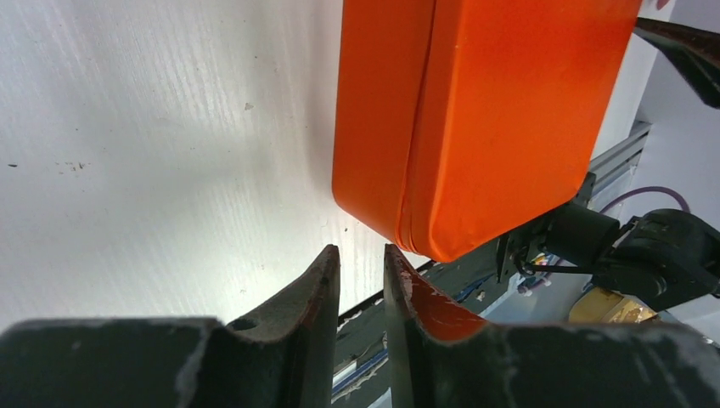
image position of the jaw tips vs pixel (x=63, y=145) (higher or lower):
lower
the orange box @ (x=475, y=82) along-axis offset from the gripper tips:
0.046 metres
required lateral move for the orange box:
right
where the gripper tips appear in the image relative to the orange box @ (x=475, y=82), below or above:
below
